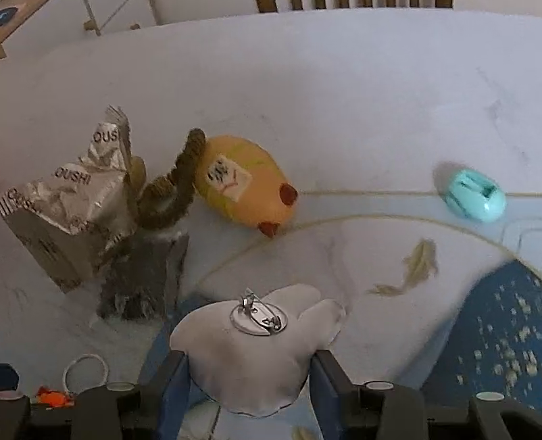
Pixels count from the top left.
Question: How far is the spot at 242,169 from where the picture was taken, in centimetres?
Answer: Close to 29.3 centimetres.

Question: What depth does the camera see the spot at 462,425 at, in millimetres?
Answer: I'd estimate 84 millimetres.

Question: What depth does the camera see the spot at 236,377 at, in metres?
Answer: It's roughly 0.129 metres from the lens.

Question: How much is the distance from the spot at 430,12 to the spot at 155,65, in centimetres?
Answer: Approximately 30.2 centimetres.

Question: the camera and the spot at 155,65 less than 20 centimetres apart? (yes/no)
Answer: no

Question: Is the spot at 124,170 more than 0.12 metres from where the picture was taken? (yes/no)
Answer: yes

